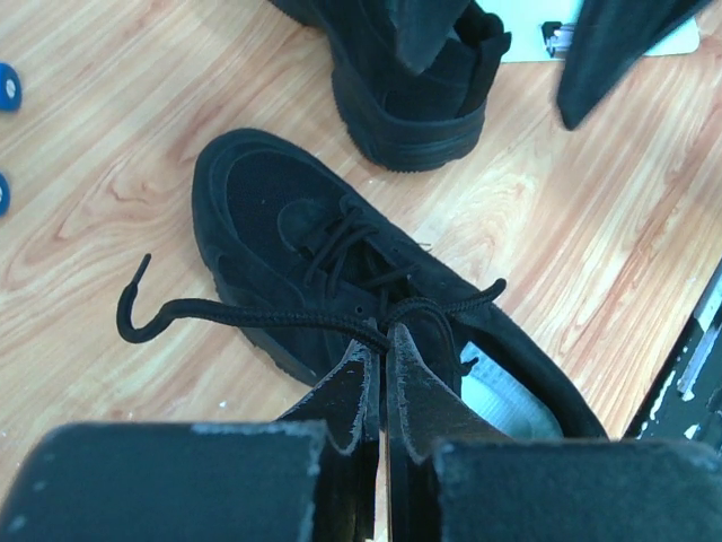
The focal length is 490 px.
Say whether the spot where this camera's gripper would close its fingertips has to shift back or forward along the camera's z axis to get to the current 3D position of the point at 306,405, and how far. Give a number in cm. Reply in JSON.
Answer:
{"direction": "back", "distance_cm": 6.2}

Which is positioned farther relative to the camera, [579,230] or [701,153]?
[701,153]

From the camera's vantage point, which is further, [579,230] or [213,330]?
[579,230]

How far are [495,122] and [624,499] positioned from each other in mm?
370

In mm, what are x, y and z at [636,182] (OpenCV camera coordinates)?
(224, -72, 382)

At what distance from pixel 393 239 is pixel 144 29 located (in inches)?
8.99

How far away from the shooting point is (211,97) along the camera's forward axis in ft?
1.081

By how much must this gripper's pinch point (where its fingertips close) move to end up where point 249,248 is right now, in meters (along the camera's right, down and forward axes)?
(-0.064, -0.030, 0.107)

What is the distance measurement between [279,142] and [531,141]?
205 millimetres

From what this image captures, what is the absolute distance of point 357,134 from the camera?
0.328 meters

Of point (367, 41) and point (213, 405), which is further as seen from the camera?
point (213, 405)

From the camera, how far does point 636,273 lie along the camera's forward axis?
0.367 meters

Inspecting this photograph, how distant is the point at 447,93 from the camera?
26.5 centimetres

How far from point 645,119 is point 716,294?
0.156m

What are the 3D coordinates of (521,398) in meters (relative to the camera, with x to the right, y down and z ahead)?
(0.094, 0.074, 0.278)

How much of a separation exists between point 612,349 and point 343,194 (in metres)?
0.239

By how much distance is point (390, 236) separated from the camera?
9.88 inches

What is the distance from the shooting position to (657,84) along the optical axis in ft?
1.322

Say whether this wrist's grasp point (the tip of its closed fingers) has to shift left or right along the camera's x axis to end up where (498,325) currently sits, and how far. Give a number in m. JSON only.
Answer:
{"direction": "right", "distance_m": 0.059}

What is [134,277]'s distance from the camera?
0.985ft

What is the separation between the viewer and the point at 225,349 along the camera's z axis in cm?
30.4

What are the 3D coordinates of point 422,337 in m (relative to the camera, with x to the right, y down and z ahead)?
(0.028, 0.030, 0.220)

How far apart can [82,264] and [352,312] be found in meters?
0.173

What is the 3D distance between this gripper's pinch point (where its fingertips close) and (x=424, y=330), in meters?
0.074

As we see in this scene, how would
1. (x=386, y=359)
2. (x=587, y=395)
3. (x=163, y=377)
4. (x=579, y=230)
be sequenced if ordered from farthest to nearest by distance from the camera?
1. (x=579, y=230)
2. (x=587, y=395)
3. (x=163, y=377)
4. (x=386, y=359)

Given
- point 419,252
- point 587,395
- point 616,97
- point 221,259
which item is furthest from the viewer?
point 616,97

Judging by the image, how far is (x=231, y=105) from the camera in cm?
33.1
